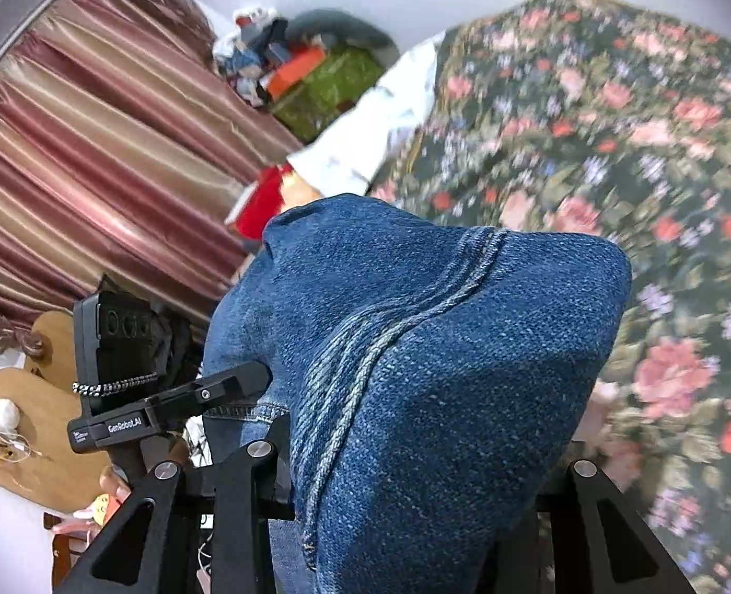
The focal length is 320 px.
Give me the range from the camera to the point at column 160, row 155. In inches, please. ~51.0 in
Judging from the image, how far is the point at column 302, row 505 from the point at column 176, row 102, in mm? ~1917 mm
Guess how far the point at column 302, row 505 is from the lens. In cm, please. ~6.6 cm
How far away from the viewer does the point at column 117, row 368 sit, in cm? ~17.2 cm
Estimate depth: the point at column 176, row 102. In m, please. ~1.274 m
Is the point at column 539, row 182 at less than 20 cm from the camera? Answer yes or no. No
